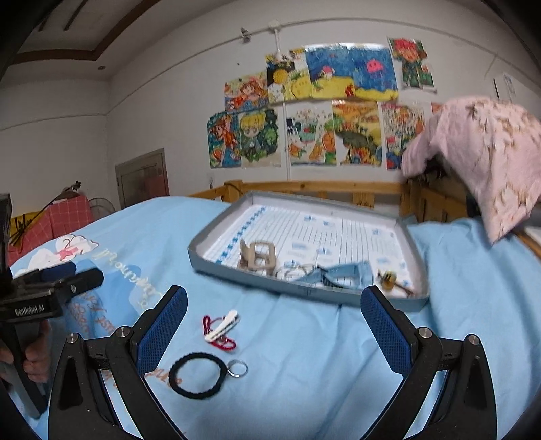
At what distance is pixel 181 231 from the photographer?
1.190 ft

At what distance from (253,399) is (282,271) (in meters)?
0.184

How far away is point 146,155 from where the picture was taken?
1504mm

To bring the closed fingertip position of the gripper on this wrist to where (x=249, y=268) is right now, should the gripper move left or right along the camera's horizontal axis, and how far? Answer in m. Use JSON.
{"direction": "left", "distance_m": 0.030}

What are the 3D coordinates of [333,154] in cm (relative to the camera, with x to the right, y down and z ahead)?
(32.8, -39.5, 102.8)

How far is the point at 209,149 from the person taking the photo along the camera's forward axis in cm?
127.5

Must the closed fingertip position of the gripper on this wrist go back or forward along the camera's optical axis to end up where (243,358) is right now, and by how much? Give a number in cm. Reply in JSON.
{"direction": "forward", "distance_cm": 4.6}

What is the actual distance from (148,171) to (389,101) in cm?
186.2

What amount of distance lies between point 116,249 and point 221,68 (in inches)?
52.63

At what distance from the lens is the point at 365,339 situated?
0.178 m

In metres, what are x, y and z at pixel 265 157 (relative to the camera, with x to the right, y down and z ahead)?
(-0.035, -0.413, 1.164)

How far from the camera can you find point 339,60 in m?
0.819

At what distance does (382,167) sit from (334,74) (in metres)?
0.575

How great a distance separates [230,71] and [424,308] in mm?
1472

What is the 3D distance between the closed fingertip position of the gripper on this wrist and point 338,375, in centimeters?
11.1

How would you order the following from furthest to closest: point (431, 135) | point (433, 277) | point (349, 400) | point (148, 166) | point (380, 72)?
1. point (148, 166)
2. point (380, 72)
3. point (431, 135)
4. point (433, 277)
5. point (349, 400)

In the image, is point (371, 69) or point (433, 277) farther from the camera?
point (371, 69)

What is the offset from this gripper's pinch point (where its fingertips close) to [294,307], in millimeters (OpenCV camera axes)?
(27, 58, 111)

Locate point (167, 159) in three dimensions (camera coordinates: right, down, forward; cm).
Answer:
(-81.6, -54.7, 142.6)

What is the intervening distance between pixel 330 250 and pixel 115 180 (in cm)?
242.0

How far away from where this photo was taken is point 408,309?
0.202 m

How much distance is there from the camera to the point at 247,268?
0.879ft

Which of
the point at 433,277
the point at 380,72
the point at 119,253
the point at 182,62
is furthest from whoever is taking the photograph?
the point at 182,62

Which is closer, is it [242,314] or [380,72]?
[242,314]

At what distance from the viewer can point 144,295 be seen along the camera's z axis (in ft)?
0.805

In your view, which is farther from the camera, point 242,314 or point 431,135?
point 431,135

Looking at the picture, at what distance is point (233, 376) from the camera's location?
0.504 feet
